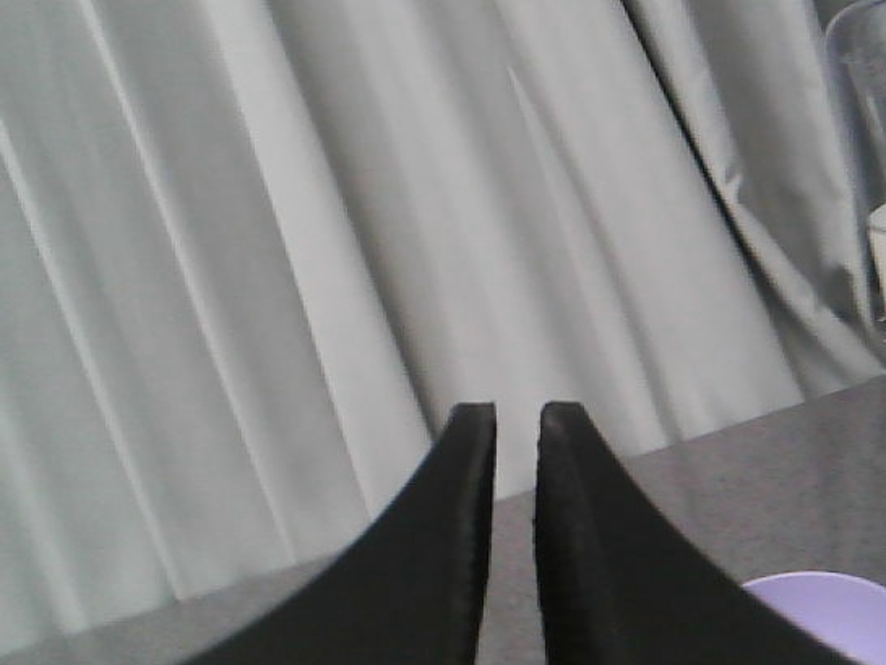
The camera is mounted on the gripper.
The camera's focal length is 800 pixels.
Aligning with the round lavender bowl at column 846, row 610. Lateral correction? Vertical correction?
[A] 18.2cm to the left, then 26.7cm up [B] 18.2cm to the right, then 26.7cm down [C] 18.2cm to the right, then 26.7cm up [D] 18.2cm to the left, then 26.7cm down
Answer: B
What's the approach distance from the fingertips to the round lavender bowl at column 846, row 610?
[A] 68.1cm [B] 114.6cm [C] 24.1cm [D] 40.5cm
Answer: C
